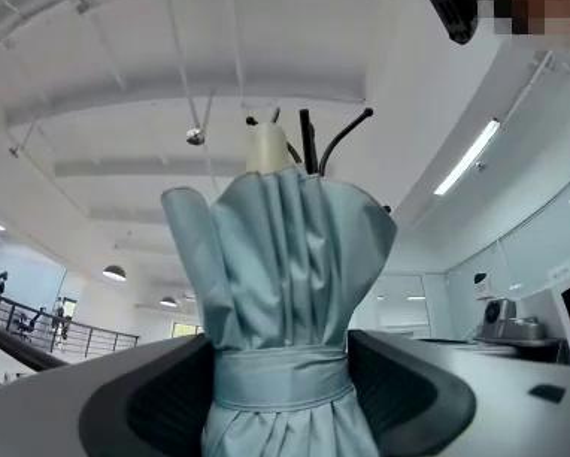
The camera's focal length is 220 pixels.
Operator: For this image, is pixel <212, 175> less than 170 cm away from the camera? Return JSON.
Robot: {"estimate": false}
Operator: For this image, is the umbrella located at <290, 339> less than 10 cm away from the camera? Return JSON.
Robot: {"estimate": true}
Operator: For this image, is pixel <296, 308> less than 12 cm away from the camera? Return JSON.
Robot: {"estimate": true}
